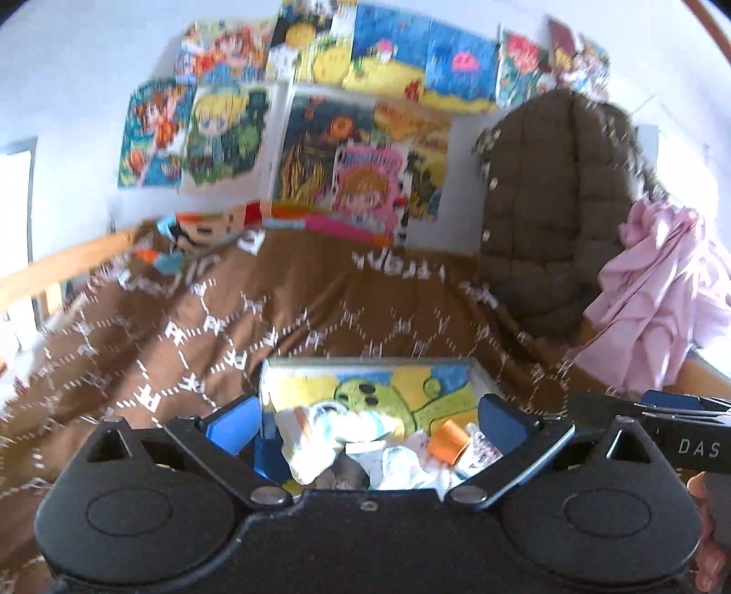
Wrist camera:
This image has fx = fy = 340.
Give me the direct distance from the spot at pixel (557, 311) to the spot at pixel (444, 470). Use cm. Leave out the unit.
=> 51.8
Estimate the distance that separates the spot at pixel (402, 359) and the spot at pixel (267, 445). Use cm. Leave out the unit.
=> 27.2
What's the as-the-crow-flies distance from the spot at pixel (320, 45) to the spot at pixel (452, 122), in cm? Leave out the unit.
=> 51.4
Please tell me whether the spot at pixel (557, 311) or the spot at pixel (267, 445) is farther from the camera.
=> spot at pixel (557, 311)
